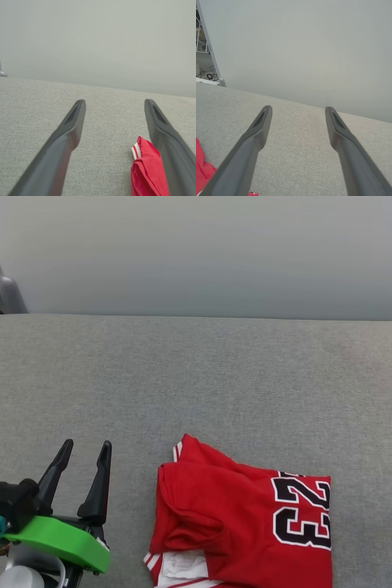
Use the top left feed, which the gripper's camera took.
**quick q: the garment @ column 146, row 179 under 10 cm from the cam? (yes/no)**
no

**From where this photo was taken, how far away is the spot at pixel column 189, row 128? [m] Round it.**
0.35 m

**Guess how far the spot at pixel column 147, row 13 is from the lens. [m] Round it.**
0.55 m

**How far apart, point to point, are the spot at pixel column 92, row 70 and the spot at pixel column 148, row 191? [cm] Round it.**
57 cm

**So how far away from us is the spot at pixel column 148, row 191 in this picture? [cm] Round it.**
18 cm

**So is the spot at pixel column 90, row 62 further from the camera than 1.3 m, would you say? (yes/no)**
no

